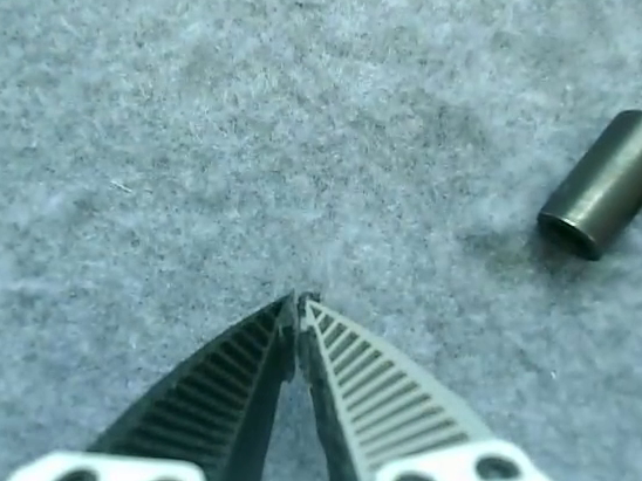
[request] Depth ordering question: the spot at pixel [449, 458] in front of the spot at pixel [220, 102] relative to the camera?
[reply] yes
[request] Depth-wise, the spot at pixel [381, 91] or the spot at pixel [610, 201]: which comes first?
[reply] the spot at pixel [610, 201]
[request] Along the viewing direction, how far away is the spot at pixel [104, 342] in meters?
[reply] ~0.14 metres
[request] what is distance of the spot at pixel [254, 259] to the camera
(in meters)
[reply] ~0.14 metres
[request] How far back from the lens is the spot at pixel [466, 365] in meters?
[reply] ~0.13 metres
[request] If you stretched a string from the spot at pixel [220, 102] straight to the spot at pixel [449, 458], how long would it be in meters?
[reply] ~0.11 metres
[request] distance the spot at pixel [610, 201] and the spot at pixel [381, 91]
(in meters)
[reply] ~0.06 metres
